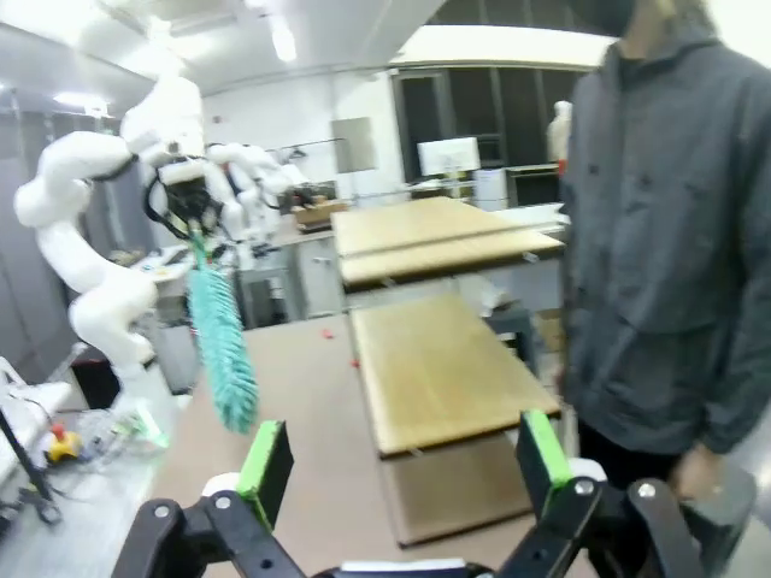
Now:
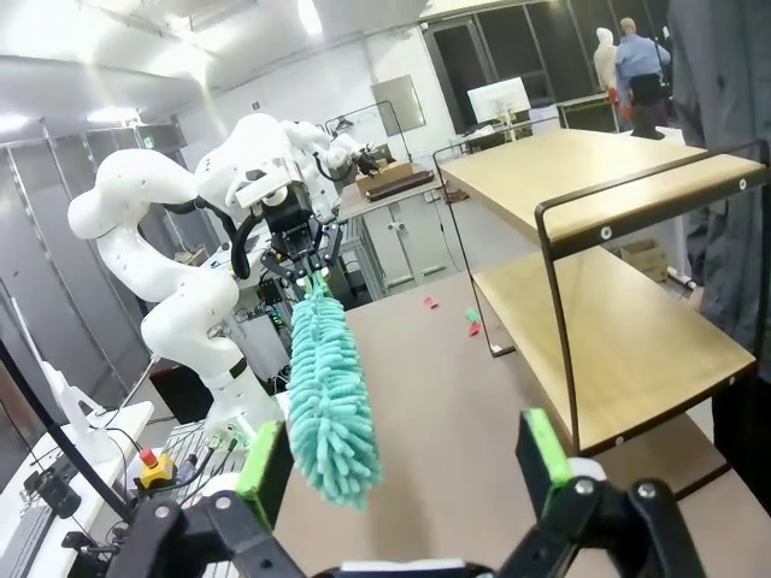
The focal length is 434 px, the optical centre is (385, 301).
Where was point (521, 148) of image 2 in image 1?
[403, 211]
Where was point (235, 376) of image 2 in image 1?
[145, 369]
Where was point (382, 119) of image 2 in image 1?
[335, 156]
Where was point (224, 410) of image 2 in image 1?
[131, 399]
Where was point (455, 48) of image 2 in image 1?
[418, 99]
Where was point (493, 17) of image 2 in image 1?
[461, 74]
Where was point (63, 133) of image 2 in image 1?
[30, 107]
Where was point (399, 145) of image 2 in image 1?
[346, 183]
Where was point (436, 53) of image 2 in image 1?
[400, 100]
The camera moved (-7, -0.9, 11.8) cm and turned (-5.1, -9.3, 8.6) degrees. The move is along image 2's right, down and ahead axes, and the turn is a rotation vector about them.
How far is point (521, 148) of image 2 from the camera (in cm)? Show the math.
Match in image 1: (403, 211)
Lens distortion: too large to triangulate
Depth ≈ 53.5 cm
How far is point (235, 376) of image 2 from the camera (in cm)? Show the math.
Match in image 1: (145, 369)
Lens distortion: too large to triangulate
Depth ≈ 91.2 cm
